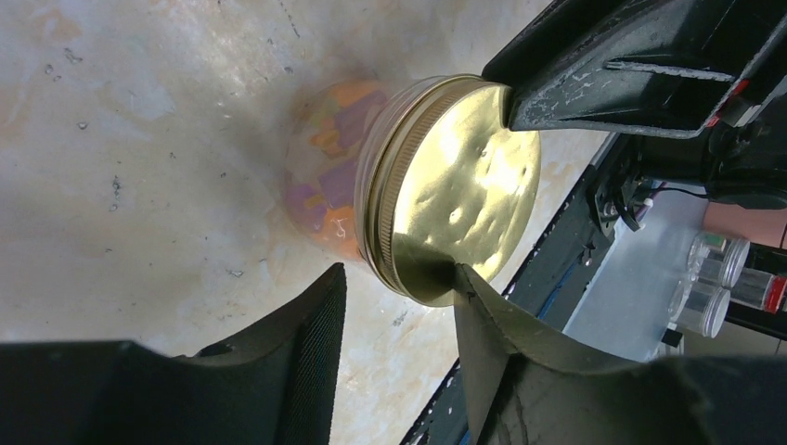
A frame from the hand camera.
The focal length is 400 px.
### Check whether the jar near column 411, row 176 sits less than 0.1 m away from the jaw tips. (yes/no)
yes

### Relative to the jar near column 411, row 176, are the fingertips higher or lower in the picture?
lower

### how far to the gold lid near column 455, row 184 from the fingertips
~4.0 cm

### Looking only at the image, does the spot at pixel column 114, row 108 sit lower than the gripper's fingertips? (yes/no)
no

